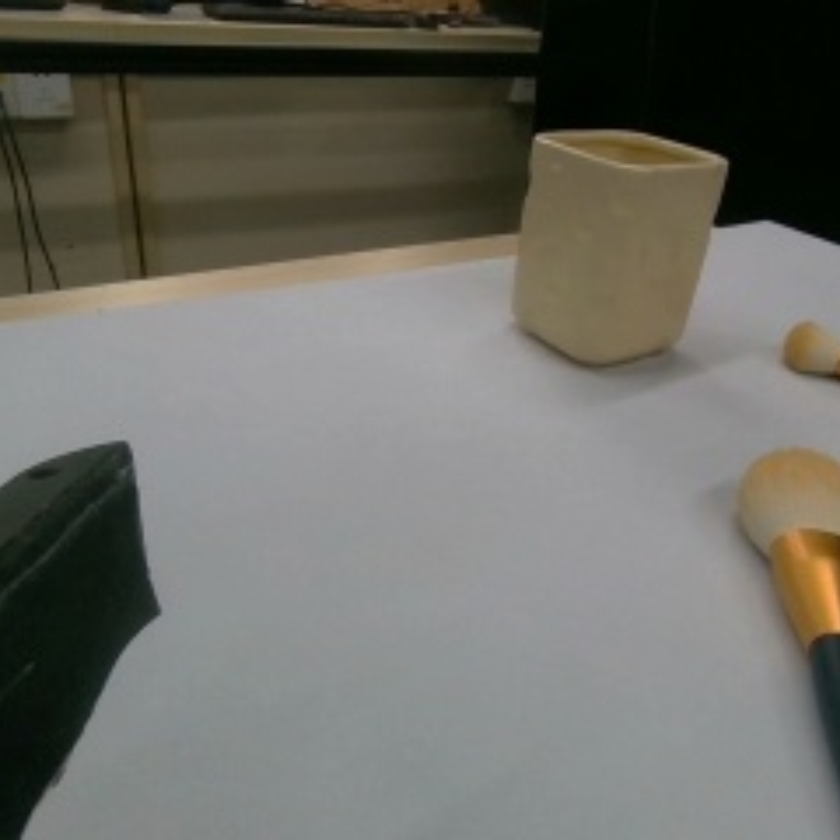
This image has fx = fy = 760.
Estimate the cream ceramic cup's real width, not how big it looks in the image.
[A] 19.2 cm [B] 4.8 cm [C] 9.6 cm
[C] 9.6 cm

Please compute the straight-line distance between the cream ceramic cup near (628,187) and the makeup brush near (803,498).
[A] 16.7 cm [B] 4.7 cm [C] 31.7 cm [D] 8.8 cm
[A] 16.7 cm

